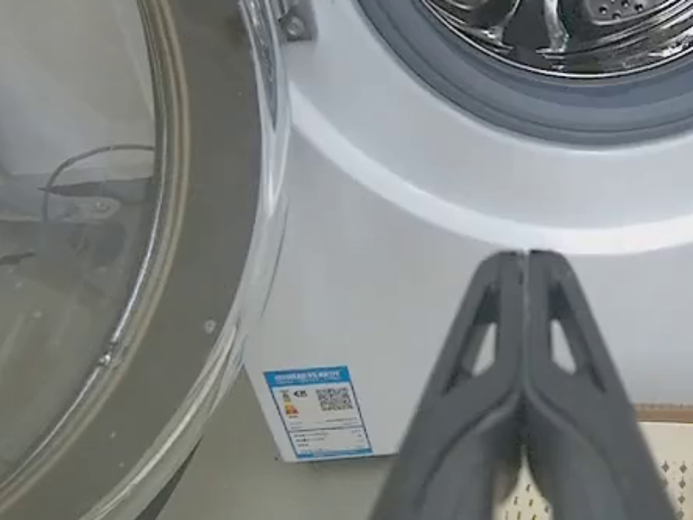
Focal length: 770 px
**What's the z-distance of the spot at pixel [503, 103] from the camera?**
About 0.494 meters

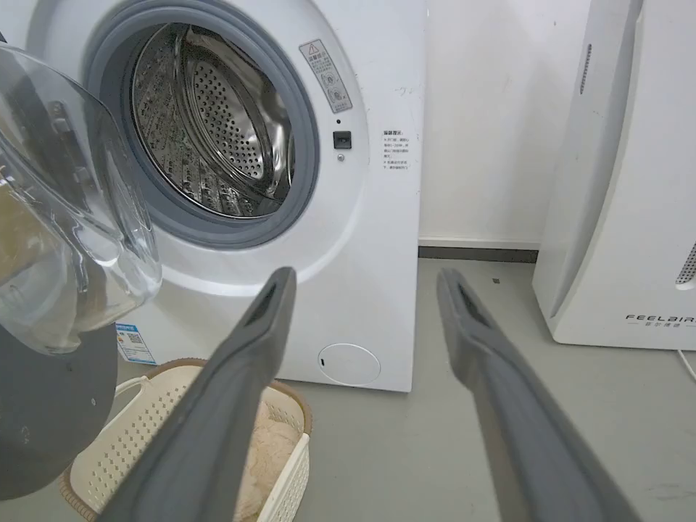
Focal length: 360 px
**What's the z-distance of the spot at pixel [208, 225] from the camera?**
About 0.589 meters

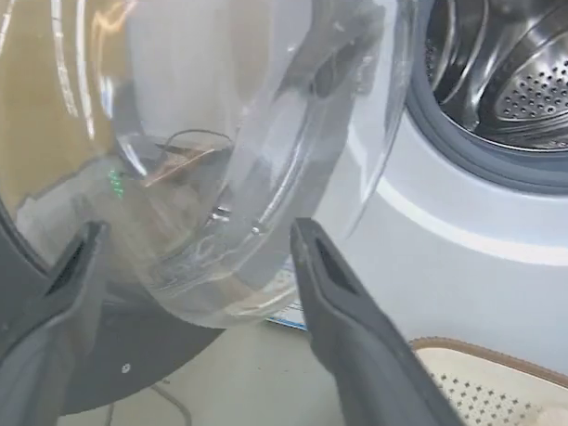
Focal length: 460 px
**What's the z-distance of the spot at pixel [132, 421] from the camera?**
About 0.605 meters

